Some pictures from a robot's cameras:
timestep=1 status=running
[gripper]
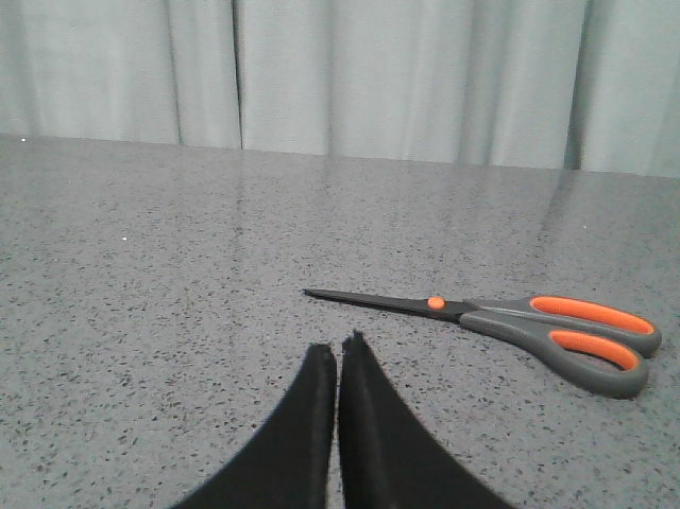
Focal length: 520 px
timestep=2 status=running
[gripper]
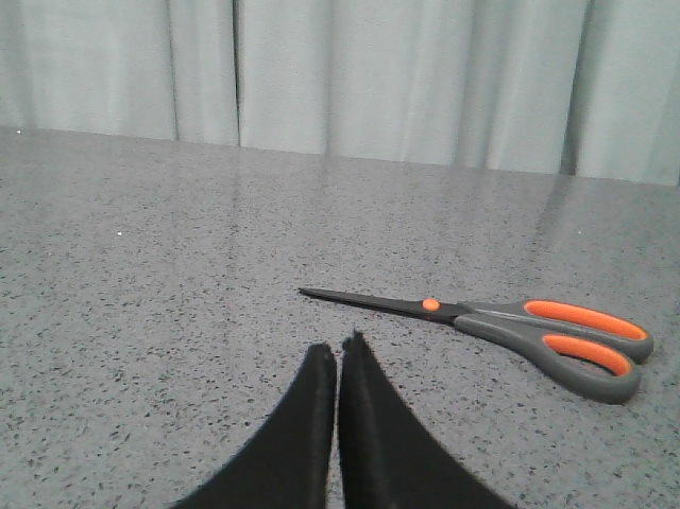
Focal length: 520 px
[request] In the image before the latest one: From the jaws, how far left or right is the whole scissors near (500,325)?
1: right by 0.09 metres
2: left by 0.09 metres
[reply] 1
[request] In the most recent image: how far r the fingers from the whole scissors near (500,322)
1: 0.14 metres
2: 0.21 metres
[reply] 2
